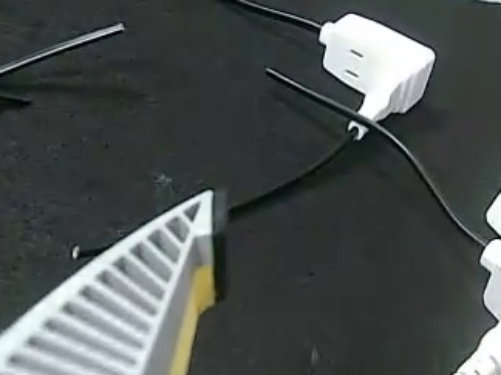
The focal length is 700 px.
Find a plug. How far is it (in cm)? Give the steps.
Position in the image: (381, 62)
Edges: (324, 45), (422, 94)
Apparent size = sqrt((422 - 324)^2 + (94 - 45)^2) = 110 px
Actual size: about 5.1 cm
Depth = focal length * actual size / apparent size = 700 * 5.1 / 110 = 32.5 cm
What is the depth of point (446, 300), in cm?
24.4
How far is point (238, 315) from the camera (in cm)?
22.4
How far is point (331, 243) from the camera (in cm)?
25.5
